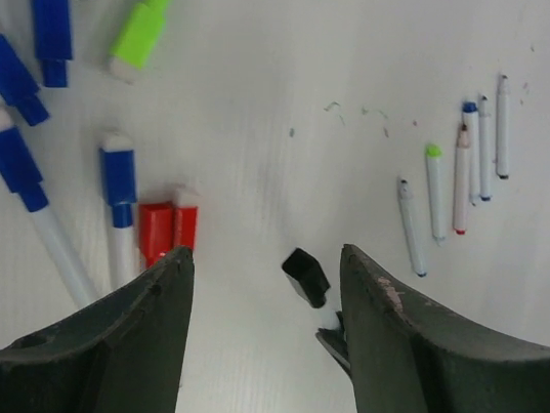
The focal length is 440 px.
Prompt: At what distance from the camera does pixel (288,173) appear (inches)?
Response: ~9.8 in

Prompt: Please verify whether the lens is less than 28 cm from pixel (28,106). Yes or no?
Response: yes

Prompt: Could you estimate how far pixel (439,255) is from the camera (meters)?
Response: ~0.353 m

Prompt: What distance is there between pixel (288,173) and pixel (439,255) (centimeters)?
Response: ~17.2 cm

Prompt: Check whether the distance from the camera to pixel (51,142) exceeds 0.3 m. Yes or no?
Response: no

